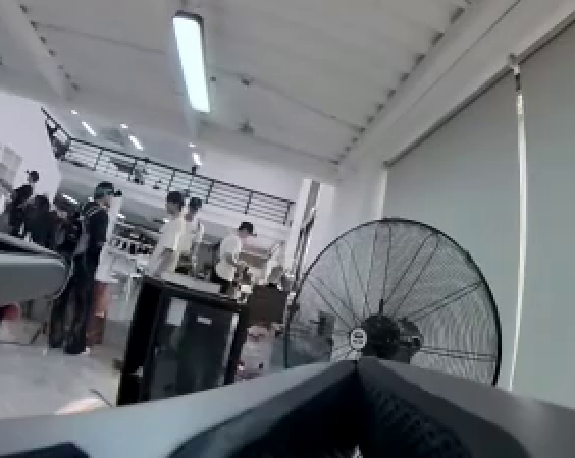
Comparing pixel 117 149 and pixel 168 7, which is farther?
pixel 117 149

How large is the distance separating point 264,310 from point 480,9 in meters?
3.665

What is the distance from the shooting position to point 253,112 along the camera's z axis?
3317 mm

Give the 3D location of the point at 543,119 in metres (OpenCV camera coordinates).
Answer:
(1.138, -0.502, 1.039)

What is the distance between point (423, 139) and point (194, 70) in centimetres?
189.5

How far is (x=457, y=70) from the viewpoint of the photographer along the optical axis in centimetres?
160.2

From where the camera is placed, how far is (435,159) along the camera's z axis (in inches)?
79.08

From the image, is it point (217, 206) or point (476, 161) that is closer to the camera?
point (476, 161)

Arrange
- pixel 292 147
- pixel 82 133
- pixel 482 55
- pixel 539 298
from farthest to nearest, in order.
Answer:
1. pixel 82 133
2. pixel 292 147
3. pixel 482 55
4. pixel 539 298

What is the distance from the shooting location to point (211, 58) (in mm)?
2562

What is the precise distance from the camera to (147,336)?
5.029ft

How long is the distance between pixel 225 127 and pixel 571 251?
3741 mm

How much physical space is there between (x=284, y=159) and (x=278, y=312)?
1.922 metres

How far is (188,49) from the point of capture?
6.627ft

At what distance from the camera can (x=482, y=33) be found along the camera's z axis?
1312 mm

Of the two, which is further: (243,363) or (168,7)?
(243,363)

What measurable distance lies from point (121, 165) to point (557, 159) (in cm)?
556.3

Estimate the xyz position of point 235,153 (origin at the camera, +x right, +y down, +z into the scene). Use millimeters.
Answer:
(-667, -936, 3867)

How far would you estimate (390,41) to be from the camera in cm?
185.0

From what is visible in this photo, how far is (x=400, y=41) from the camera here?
5.978 ft

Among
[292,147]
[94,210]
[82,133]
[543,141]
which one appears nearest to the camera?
[543,141]

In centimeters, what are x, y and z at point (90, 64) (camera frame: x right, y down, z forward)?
(-230.9, -179.5, 309.3)

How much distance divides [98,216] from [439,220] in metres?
2.977
